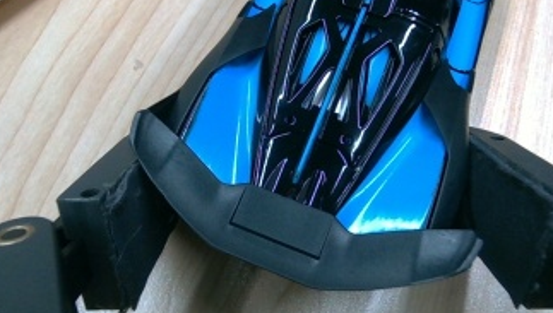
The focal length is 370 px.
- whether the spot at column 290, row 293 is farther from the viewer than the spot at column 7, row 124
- no
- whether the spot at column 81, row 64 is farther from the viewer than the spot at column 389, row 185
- yes
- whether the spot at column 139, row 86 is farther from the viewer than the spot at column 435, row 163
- yes
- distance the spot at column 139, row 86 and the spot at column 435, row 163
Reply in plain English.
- Looks like 9.2 cm.
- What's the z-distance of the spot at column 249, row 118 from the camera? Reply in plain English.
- 8.4 cm from the camera.
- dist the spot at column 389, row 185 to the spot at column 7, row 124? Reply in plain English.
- Somewhere around 11.4 cm.
